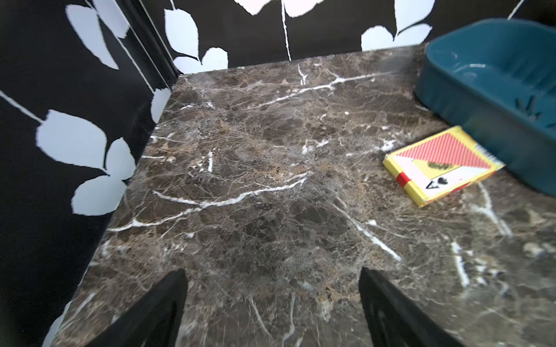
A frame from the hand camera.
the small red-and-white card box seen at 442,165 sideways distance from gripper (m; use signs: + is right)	+0.198
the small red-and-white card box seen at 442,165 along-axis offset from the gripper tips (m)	0.142
